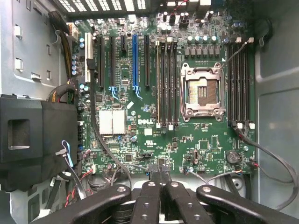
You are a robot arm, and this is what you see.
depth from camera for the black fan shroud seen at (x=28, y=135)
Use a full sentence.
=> In camera coordinates, the black fan shroud seen at (x=28, y=135) has a depth of 20.2 cm.
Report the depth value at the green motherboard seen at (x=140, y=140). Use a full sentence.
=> The depth of the green motherboard seen at (x=140, y=140) is 32.4 cm.
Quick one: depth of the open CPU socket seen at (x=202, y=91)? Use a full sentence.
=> The estimated depth of the open CPU socket seen at (x=202, y=91) from the camera is 31.8 cm.
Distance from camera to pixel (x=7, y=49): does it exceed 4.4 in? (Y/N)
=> Y
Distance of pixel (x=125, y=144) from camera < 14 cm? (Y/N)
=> N
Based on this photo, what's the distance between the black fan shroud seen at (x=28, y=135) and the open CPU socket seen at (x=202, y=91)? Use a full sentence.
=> Going straight from the black fan shroud seen at (x=28, y=135) to the open CPU socket seen at (x=202, y=91) covers 26.2 cm.
